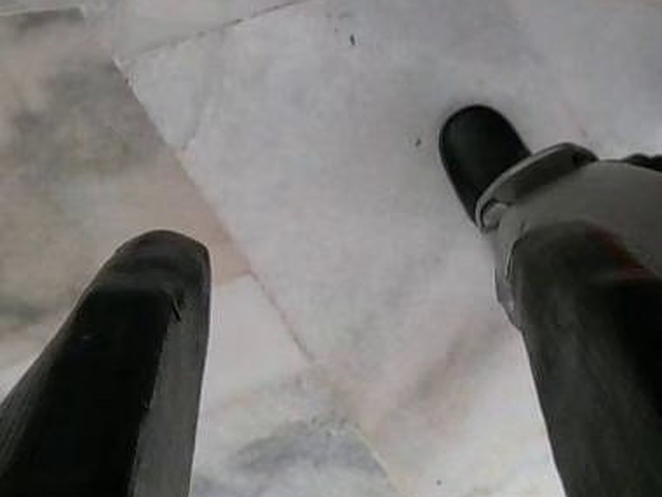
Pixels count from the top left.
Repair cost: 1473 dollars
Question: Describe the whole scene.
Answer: Two dark gripper fingers reach in from the bottom left and bottom right, with a pale, marble-like tiled floor below. At the right, a black object with a rounded end sticks out from something grey. The space between the fingers is empty apart from the floor.

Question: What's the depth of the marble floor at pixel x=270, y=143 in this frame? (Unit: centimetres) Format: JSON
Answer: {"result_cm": 63.1}

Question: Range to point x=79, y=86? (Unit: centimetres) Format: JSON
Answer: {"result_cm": 63.1}

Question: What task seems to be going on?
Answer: No clear task is visible; the gripper is just open above the floor.

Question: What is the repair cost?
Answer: 1473 dollars

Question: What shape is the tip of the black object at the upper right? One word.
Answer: Rounded

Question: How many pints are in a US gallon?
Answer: 8 pints

